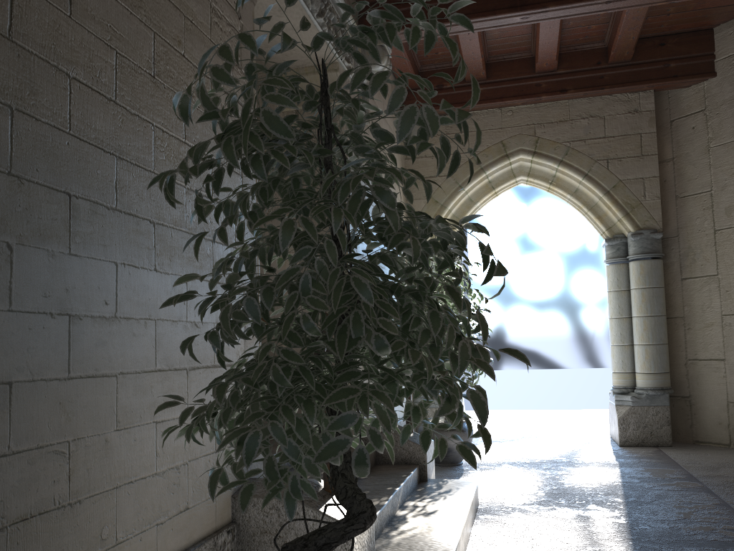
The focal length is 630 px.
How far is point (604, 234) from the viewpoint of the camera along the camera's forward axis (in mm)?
5517

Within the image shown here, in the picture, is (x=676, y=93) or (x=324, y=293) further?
(x=676, y=93)

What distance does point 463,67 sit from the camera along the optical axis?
4.26ft

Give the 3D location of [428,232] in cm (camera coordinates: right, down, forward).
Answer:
(14, -16, 142)

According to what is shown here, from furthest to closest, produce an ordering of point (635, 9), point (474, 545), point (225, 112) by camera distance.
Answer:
point (635, 9)
point (474, 545)
point (225, 112)

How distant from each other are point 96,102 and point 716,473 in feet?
13.5

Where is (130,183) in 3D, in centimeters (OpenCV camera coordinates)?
(-62, -32, 165)

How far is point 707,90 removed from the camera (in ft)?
16.8

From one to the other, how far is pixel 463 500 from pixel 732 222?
342 cm

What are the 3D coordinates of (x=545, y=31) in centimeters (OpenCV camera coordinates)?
(132, -202, 469)

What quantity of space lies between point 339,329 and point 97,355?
694 millimetres

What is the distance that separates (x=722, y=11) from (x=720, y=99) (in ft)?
2.12

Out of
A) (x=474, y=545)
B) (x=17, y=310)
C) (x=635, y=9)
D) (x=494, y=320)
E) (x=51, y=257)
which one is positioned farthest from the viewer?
(x=494, y=320)

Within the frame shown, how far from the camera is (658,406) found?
512cm

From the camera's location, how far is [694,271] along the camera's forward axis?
520 cm

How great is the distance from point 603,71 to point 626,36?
1.54 feet

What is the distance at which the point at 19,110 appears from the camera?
1.29 meters

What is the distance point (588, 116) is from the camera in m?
5.41

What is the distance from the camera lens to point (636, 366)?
5260mm

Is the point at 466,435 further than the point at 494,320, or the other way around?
the point at 494,320

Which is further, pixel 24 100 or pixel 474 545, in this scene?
pixel 474 545

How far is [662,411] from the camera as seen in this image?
5.11 m

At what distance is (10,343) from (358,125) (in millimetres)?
817
